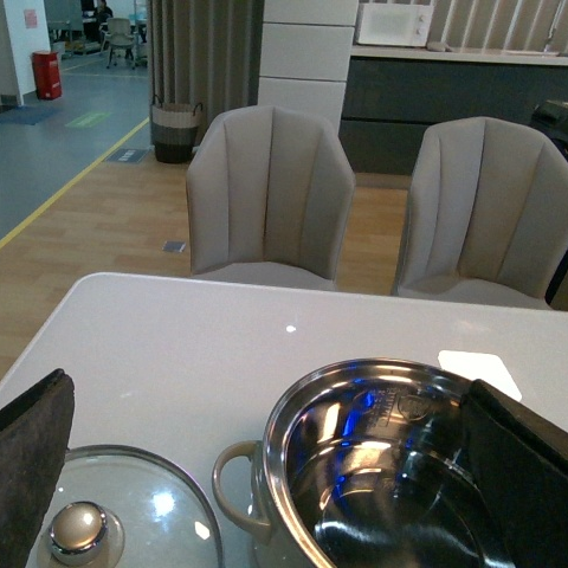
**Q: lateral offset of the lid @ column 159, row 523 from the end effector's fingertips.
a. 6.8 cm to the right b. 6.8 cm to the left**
b

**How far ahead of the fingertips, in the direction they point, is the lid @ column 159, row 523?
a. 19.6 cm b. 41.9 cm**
a

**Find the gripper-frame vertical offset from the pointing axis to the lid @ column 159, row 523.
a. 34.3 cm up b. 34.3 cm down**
b

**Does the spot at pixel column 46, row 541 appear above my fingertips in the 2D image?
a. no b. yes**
a

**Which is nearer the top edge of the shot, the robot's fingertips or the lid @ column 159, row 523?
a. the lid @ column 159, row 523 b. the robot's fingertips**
b

